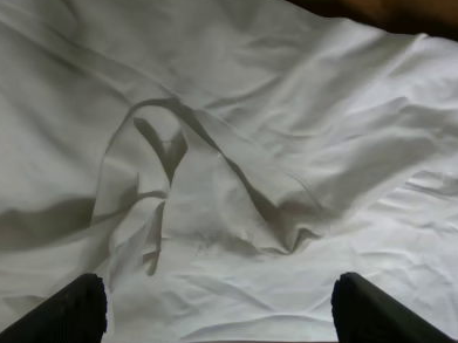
How far does the TCP still need to travel forward to reach the level of the garment located at (120,123)?
(a) 134 millimetres
(b) 77 millimetres
(c) 44 millimetres
-> (b) 77 millimetres
Figure out if the end effector must move up or down in its own image frame to point at the garment located at (120,123).
(a) down
(b) up
-> (b) up
I need to line up with the garment located at (120,123). How far sideways?
(a) right by 41 millimetres
(b) left by 41 millimetres
-> (b) left by 41 millimetres
